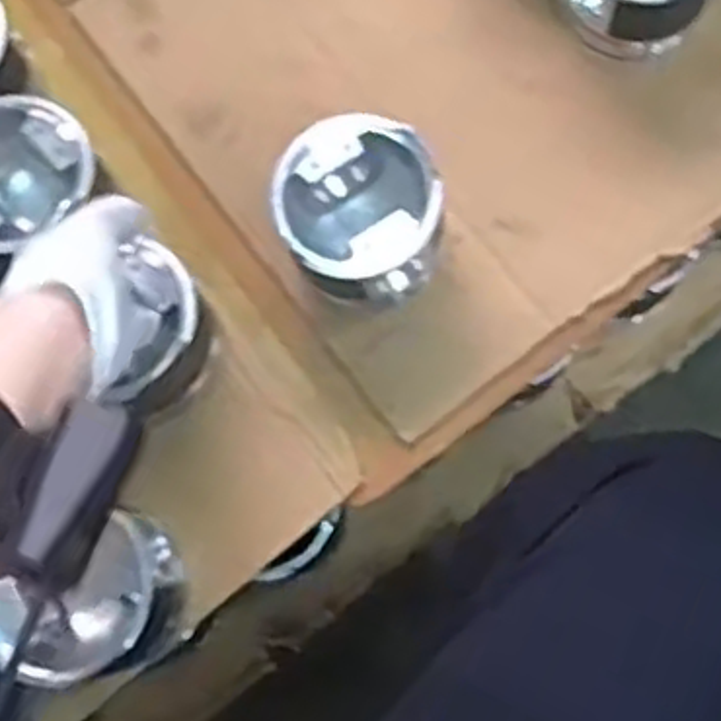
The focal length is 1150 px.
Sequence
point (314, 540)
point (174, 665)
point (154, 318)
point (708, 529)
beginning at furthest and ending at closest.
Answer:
1. point (174, 665)
2. point (314, 540)
3. point (154, 318)
4. point (708, 529)

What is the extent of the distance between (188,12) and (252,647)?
17.79 inches

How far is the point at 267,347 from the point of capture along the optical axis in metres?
0.778

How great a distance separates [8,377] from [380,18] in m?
0.438

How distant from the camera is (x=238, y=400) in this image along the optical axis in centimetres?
77.2

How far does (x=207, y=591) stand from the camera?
0.725 m

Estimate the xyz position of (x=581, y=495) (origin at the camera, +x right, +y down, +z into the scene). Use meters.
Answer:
(0.107, 0.065, 0.560)

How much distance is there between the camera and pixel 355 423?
2.438 feet

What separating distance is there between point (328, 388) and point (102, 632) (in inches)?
7.86

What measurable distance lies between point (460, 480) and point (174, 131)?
0.319m

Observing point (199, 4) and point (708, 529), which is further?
point (199, 4)

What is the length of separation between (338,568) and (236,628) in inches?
3.24

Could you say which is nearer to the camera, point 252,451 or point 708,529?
point 708,529

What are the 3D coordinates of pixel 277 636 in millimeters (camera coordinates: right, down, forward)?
(-58, 194, 839)

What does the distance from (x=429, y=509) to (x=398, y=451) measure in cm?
11.4

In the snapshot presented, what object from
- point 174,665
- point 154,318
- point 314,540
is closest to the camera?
point 154,318

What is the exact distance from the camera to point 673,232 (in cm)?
75.7

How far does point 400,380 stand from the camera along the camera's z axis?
2.422ft

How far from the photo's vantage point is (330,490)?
0.734 meters

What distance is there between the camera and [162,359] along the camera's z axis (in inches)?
25.45

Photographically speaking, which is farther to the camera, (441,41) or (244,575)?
(441,41)

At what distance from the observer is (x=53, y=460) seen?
1.486 ft

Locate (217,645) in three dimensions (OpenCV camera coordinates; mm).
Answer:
(-100, 200, 837)
